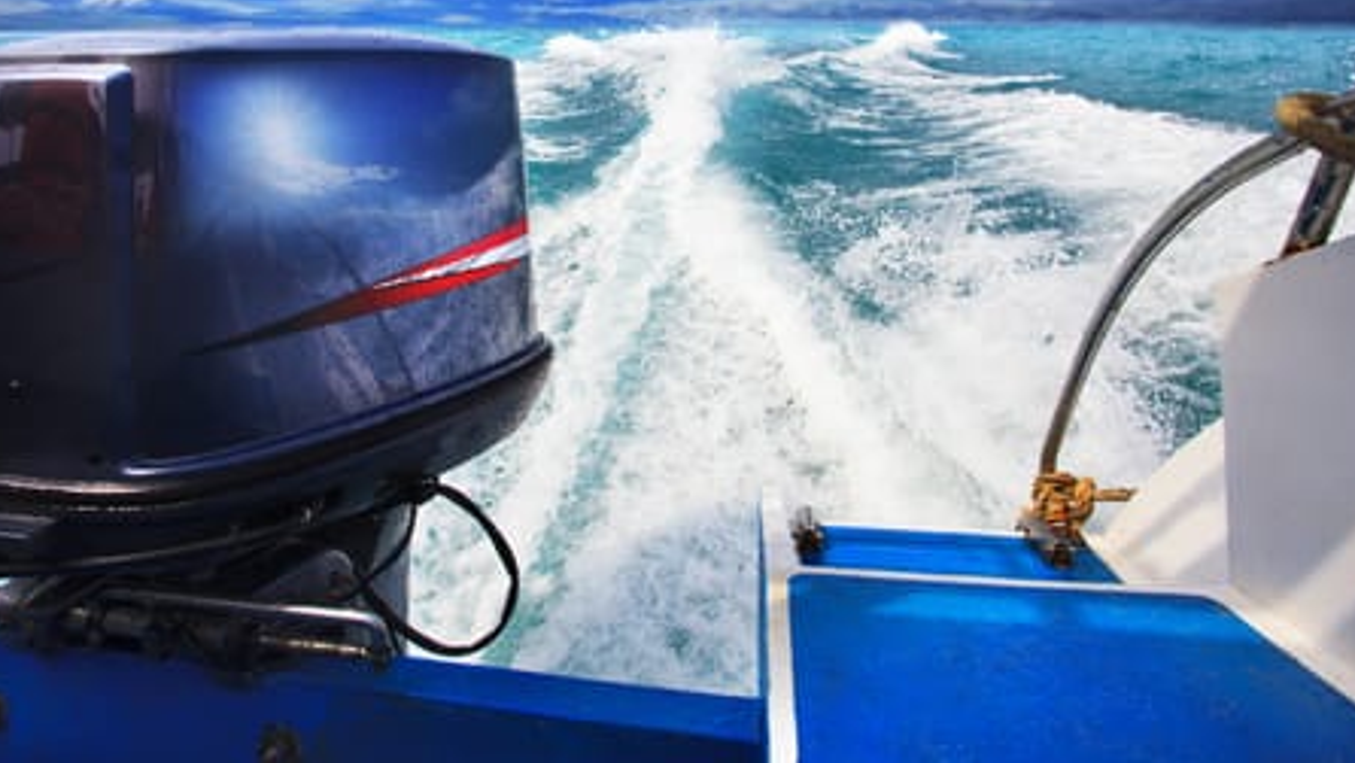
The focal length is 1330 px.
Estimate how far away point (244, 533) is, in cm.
116.9
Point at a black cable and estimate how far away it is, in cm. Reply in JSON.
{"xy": [496, 548], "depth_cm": 139.0}
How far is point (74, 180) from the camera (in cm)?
114.6
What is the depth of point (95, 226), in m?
1.142
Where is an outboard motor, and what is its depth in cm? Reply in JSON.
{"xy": [226, 308], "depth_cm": 118.4}
